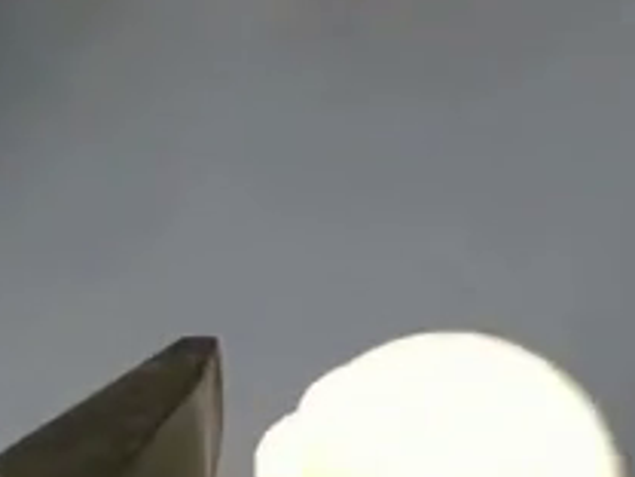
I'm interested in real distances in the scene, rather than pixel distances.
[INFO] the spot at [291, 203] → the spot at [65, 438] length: 144 millimeters
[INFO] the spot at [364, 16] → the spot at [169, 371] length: 159 millimeters
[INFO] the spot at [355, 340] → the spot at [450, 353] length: 105 millimeters
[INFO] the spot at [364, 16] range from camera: 238 millimeters
